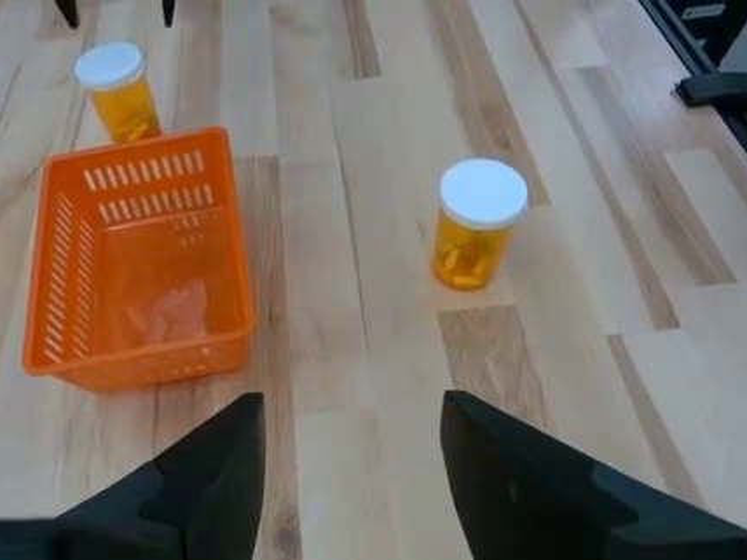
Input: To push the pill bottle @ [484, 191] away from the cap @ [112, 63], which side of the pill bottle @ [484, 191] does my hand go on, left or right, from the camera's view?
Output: left
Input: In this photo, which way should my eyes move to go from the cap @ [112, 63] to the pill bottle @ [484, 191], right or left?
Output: right
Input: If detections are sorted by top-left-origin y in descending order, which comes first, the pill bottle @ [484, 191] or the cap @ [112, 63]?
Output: the pill bottle
